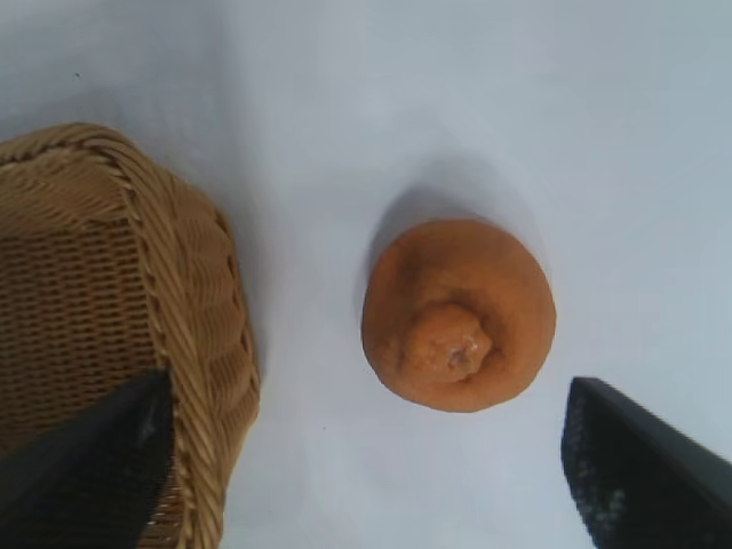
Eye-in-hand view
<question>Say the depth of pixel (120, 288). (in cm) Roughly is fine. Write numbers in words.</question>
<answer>Thirty-three centimetres.</answer>
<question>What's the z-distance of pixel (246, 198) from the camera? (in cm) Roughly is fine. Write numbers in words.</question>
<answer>Thirty-one centimetres.</answer>
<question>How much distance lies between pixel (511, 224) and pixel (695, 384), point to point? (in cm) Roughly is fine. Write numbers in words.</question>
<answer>Ten centimetres.</answer>
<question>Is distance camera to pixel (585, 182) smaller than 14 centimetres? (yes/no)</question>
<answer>No.</answer>
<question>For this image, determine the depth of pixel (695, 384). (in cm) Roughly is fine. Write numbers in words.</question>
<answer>Twenty-five centimetres.</answer>
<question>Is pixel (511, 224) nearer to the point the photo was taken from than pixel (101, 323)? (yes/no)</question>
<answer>Yes.</answer>
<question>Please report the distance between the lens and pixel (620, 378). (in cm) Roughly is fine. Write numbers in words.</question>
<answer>Twenty-six centimetres.</answer>
